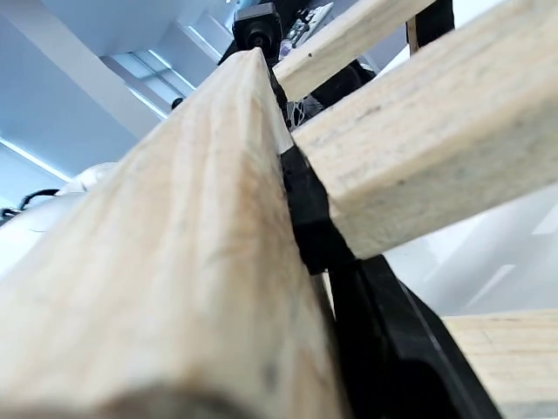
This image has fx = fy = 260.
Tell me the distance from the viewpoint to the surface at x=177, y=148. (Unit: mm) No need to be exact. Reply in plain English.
The surface at x=177, y=148 has a depth from the camera of 71 millimeters.
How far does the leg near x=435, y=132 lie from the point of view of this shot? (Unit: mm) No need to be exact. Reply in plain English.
In this image, the depth of the leg near x=435, y=132 is roughly 52 millimeters.
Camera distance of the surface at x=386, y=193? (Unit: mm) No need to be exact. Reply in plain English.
The surface at x=386, y=193 has a depth from the camera of 53 millimeters.
